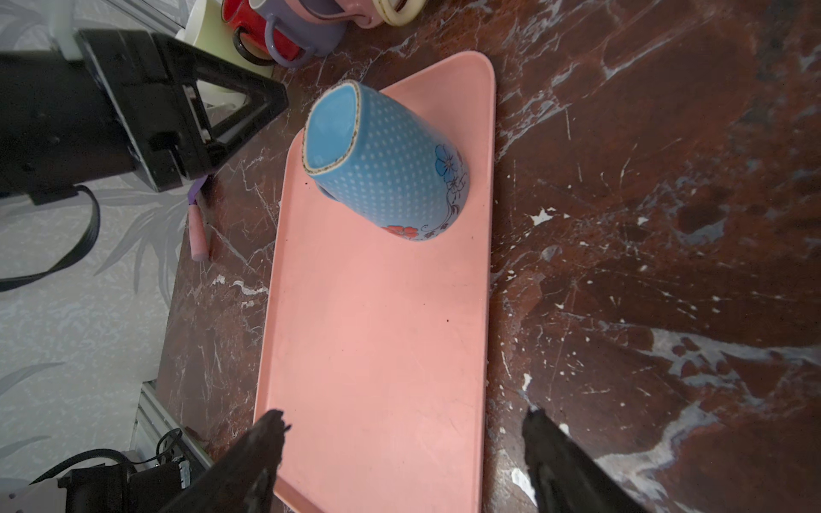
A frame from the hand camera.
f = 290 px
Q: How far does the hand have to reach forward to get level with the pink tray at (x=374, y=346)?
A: Approximately 5 inches.
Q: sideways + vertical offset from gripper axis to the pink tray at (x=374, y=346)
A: 1 inch to the left, 4 inches down.
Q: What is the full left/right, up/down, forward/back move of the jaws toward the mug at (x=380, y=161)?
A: 0 inches to the left, 2 inches up, 4 inches forward.
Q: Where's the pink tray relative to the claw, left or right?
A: Left.
